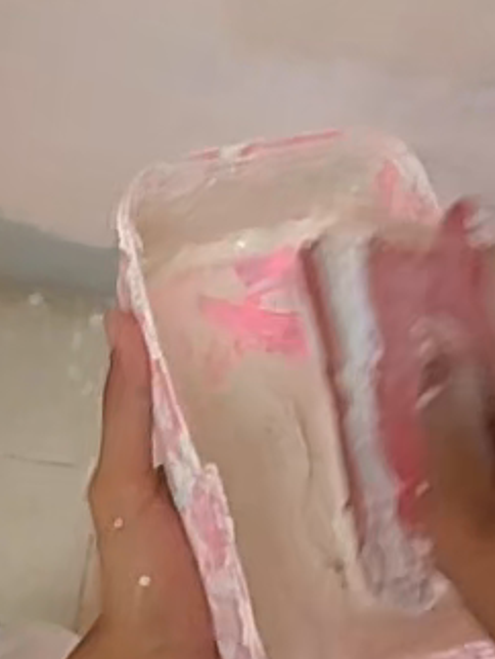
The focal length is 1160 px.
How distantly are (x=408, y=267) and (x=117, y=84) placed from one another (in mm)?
657

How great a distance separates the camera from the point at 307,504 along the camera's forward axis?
0.432 meters

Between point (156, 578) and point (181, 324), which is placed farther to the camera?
point (181, 324)

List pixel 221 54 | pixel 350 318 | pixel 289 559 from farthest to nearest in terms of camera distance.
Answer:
pixel 221 54 → pixel 289 559 → pixel 350 318

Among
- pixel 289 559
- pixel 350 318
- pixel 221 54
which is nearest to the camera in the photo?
pixel 350 318

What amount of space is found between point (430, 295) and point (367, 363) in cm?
4.8

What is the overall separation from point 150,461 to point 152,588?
4.4 cm

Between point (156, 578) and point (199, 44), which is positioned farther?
point (199, 44)

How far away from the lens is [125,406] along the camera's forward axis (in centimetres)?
41.0

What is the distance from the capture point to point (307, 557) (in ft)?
1.402

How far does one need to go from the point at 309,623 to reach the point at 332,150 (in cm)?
17.0

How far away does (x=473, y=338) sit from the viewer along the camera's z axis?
309 mm

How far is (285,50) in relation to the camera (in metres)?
0.880

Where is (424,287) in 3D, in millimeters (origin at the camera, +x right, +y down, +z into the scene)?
(51, -12, 339)

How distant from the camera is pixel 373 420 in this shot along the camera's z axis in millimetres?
379

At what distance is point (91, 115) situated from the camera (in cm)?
99.5

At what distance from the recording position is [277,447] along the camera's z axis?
43.6cm

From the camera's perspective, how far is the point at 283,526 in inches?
16.88

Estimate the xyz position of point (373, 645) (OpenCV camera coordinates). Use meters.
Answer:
(0.045, 0.114, 0.417)

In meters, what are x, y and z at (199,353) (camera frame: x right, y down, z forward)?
(-0.019, 0.009, 0.446)

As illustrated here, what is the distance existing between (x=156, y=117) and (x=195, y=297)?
21.34 inches

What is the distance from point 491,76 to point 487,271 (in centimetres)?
51.6

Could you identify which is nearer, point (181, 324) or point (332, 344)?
point (332, 344)
